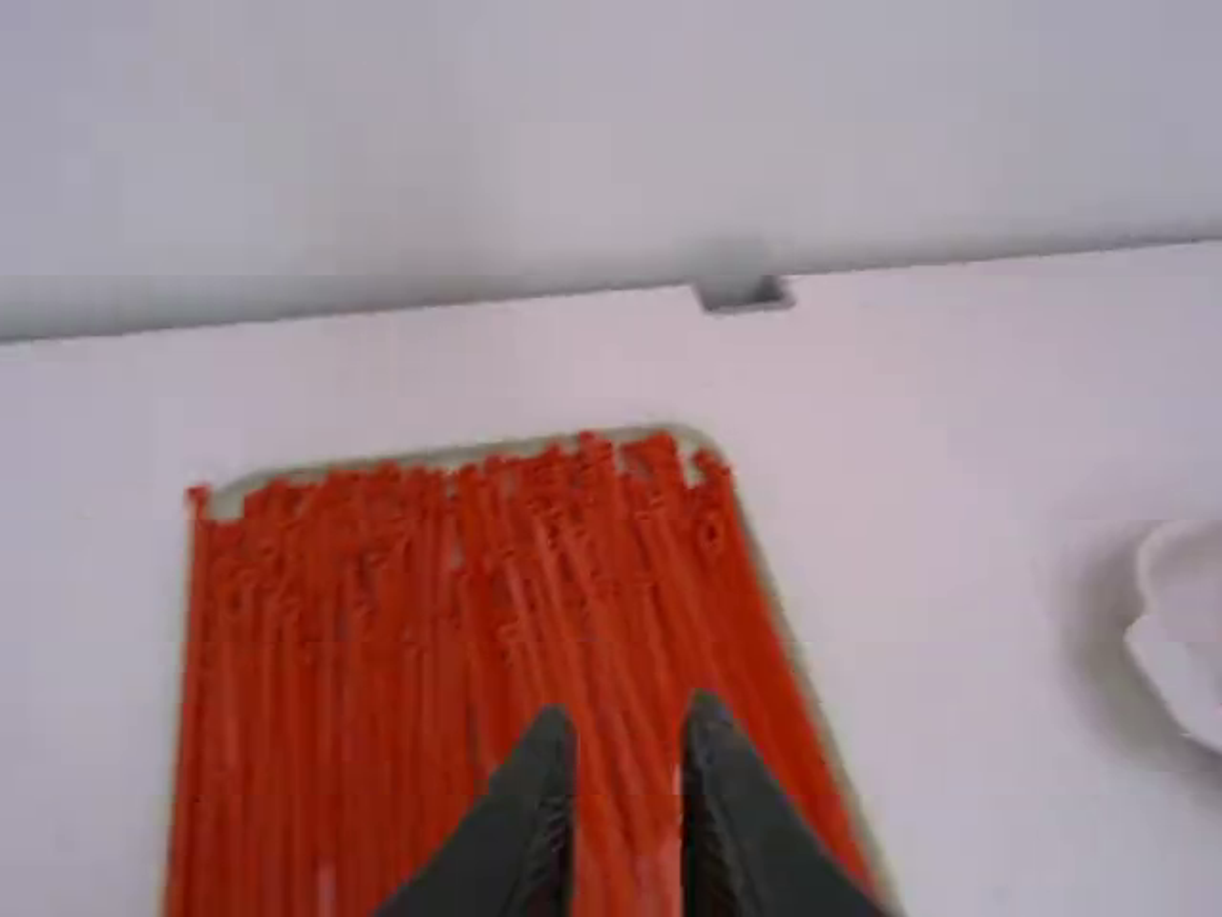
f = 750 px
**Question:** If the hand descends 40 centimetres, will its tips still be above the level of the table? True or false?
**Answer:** false

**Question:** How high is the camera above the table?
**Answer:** about 32.4 centimetres

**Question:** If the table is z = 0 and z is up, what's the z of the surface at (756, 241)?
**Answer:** about 1.8 centimetres

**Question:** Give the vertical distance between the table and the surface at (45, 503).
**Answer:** about 0.0 centimetres

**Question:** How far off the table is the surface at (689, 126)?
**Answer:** about 10.1 centimetres

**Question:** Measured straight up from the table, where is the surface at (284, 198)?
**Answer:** about 6.6 centimetres

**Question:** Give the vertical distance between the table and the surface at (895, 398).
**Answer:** about 0.0 centimetres

